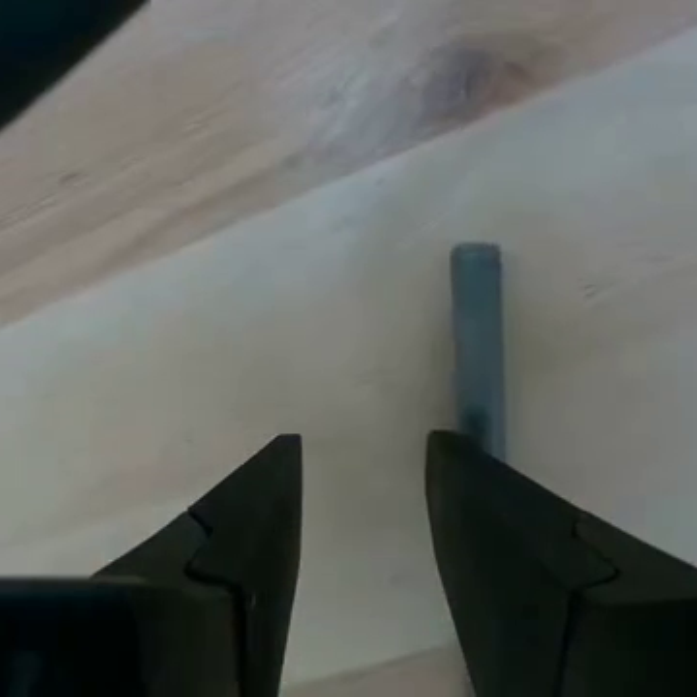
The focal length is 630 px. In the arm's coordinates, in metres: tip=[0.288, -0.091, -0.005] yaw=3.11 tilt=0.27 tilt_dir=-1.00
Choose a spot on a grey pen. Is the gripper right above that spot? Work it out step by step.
Grey pen: at (479, 349)
Going straight down, the gripper lands at: (371, 453)
Offset right in the picture ≈ 0.018 m
Offset up in the picture ≈ 0.021 m
Picture right, in the arm's axes = (cos(yaw), sin(yaw)) = (cos(3.11), sin(3.11)) = (-1.000, 0.032)
Picture up, in the arm's axes = (-sin(yaw), cos(yaw)) = (-0.032, -1.000)
Move = offset right × picture right + offset up × picture up = 0.018 × (-1.000, 0.032) + 0.021 × (-0.032, -1.000) = (-0.019, -0.020) m
Target = tip + move = (0.288, -0.091) + (-0.019, -0.020) = (0.269, -0.111) m
Distance to move = √((-0.019)² + (-0.020)²) = 0.028 m
Lined up (within 0.02 m)? 0.028 ≥ 0.02, so no
